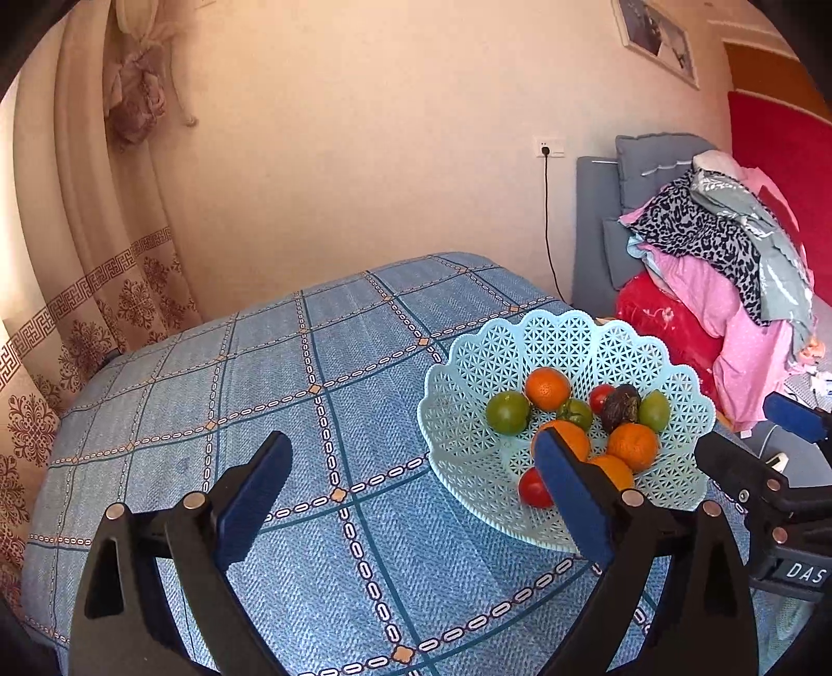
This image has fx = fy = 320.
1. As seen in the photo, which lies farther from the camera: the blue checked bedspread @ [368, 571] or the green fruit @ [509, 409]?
The green fruit.
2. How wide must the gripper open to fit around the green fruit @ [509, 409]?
3.3 cm.
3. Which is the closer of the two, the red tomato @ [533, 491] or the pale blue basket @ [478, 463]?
The red tomato.
